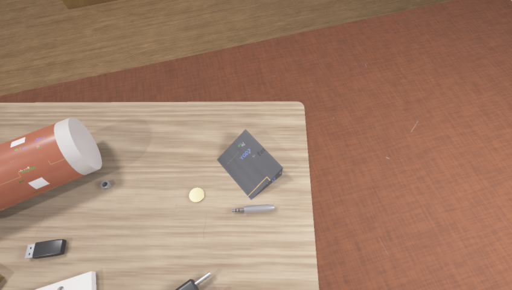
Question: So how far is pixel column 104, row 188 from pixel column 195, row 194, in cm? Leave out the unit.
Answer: 11.0

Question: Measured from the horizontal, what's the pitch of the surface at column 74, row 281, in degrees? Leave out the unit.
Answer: 0

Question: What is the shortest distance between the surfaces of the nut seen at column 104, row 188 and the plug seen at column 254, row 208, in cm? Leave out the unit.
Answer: 15.2

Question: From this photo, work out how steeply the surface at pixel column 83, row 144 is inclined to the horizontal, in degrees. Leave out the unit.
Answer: 90

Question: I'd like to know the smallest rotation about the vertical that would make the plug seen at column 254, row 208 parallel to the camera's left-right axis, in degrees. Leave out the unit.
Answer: 4

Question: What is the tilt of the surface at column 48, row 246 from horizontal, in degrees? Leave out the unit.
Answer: 0

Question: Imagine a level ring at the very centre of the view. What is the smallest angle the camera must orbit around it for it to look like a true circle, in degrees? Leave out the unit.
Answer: 29

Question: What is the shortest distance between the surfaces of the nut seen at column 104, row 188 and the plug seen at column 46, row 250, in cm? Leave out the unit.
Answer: 6.4

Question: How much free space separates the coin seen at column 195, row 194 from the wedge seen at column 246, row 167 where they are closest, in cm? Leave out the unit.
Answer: 3.6

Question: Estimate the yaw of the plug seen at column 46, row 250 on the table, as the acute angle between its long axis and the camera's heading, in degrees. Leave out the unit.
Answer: 85

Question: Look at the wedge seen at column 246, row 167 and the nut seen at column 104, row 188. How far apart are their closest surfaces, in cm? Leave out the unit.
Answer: 13.0

